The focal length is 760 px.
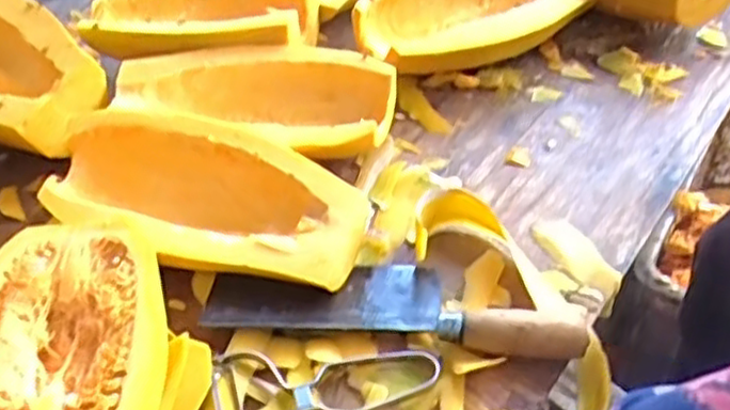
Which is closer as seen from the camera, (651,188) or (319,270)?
(319,270)

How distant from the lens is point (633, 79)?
2.502 feet

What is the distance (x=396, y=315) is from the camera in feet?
1.768

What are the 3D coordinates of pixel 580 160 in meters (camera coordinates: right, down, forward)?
(0.192, -0.040, 0.676)

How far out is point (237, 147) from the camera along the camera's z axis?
0.595m

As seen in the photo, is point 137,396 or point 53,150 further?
point 53,150

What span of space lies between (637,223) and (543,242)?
0.081 meters

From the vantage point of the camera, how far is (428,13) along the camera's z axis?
0.809m

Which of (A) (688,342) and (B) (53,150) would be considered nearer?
(A) (688,342)

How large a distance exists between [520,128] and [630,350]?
25.8 cm

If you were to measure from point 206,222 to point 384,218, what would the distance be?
14.4cm

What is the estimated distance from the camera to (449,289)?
574mm

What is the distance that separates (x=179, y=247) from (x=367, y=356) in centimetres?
15.5

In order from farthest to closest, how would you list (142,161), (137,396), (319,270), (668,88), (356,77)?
(668,88) → (356,77) → (142,161) → (319,270) → (137,396)

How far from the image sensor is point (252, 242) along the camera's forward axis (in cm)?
55.2

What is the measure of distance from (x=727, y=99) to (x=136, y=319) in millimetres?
578

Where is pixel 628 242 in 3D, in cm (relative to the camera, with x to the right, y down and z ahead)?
(21.1, 3.0, 60.3)

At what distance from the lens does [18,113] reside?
63.1cm

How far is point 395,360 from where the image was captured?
51.7 cm

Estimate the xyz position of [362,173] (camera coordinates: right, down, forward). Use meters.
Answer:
(-0.002, -0.028, 0.681)

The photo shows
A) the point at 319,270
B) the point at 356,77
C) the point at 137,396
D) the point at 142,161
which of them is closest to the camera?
the point at 137,396

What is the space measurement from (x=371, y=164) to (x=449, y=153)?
7.2cm

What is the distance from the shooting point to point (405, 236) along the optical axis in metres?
0.618
